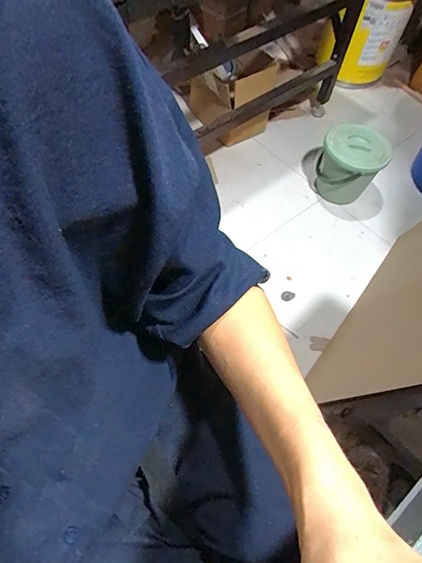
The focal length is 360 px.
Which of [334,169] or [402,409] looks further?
[334,169]

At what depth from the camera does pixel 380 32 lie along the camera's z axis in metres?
1.598

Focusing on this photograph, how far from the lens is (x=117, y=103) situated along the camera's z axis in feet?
0.624

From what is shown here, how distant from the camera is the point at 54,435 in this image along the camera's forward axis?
0.281 metres

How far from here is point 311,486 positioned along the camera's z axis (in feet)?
0.593

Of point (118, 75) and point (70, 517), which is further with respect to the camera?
point (70, 517)

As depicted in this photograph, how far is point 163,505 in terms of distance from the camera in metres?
0.341

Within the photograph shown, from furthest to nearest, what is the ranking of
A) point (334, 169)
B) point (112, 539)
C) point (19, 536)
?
point (334, 169) → point (112, 539) → point (19, 536)

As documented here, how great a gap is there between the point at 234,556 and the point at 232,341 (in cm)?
19.0

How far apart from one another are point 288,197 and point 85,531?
1.251 meters

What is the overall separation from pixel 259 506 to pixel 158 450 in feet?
0.349

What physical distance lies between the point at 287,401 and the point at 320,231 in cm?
115.5

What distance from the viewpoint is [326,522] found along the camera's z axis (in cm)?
16.4

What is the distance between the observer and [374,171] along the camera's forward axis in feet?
3.941

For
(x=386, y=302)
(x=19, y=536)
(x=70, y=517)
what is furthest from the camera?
(x=386, y=302)

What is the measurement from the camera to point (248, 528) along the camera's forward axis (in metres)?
0.310

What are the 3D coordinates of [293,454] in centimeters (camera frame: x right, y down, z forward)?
(4.6, 9.7, 20.0)

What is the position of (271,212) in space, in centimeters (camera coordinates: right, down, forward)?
(22.3, -25.4, 134.5)

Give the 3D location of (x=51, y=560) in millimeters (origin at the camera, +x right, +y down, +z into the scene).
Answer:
(-123, 215, 269)

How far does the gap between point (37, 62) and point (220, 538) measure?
36.7 cm

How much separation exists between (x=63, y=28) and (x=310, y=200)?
132.0cm

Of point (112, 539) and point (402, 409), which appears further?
point (402, 409)

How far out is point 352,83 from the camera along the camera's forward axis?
71.70 inches
